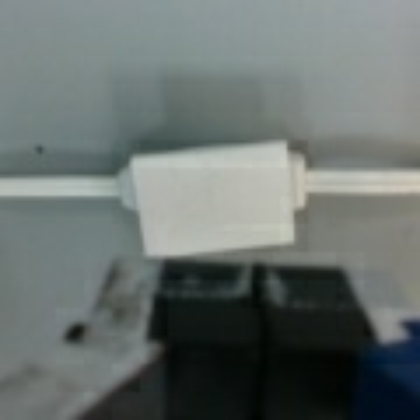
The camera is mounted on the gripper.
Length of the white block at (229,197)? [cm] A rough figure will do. 4
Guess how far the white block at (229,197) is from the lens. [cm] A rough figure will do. 15
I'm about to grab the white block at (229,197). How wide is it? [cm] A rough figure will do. 3
